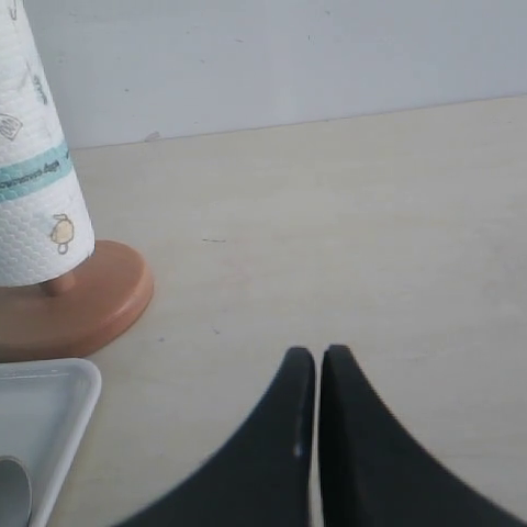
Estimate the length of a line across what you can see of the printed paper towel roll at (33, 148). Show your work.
Actual size ≈ 14.6 cm
Edges: (33, 40), (33, 283)
Size in the image = 283 - 40 = 243 px
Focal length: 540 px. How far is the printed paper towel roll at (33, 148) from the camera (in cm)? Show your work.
Depth = focal length · actual size / size in the image = 540 · 14.6 / 243 = 32.4 cm
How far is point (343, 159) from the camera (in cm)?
57.4
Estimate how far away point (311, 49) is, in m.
0.605
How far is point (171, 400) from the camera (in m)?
0.340
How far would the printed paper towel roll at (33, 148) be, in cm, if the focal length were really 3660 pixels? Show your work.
Depth = focal length · actual size / size in the image = 3660 · 14.6 / 243 = 219.9 cm
